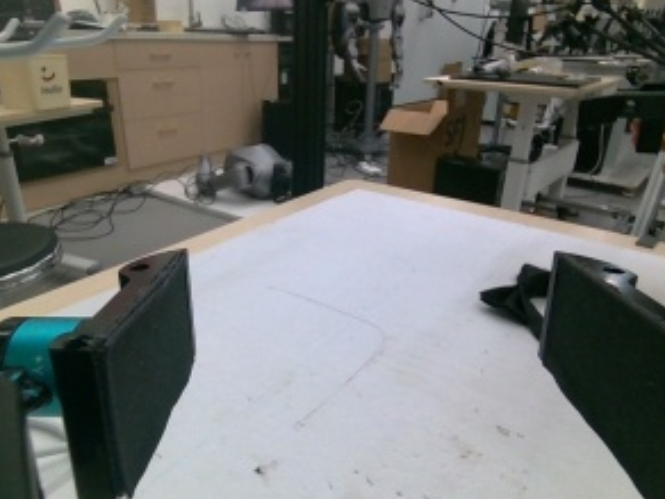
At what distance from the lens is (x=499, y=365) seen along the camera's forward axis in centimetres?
35.7

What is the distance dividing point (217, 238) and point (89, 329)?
1.817ft

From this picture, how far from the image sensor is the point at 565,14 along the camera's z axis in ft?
5.610

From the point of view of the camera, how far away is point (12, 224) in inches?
44.88

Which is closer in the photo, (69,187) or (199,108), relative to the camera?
(69,187)

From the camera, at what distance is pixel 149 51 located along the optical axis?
267.6cm

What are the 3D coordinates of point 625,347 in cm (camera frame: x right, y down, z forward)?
(4.5, 1.5, 7.7)

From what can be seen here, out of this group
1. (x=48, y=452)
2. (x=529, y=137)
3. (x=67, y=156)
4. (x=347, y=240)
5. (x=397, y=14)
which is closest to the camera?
(x=48, y=452)

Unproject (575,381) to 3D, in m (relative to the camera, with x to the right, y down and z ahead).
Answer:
(0.044, 0.024, 0.090)

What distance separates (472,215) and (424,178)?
175.0cm

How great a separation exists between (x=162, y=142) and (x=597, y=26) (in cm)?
226.0

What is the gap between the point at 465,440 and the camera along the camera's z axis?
28.7cm

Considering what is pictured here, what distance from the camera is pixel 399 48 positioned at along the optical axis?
3.759 meters

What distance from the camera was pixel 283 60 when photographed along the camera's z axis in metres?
3.522

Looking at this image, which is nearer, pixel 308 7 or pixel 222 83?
pixel 308 7

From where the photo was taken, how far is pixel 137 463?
72mm

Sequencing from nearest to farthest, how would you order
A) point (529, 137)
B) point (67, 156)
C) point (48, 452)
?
point (48, 452) → point (529, 137) → point (67, 156)

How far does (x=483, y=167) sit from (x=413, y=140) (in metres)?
0.352

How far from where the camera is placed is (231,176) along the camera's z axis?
253.7 centimetres

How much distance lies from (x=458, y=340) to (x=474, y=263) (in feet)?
0.516

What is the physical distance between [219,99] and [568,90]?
6.871ft

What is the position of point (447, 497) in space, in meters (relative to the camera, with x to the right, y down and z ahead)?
(0.059, 0.127, 0.251)

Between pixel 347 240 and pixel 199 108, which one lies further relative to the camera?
pixel 199 108
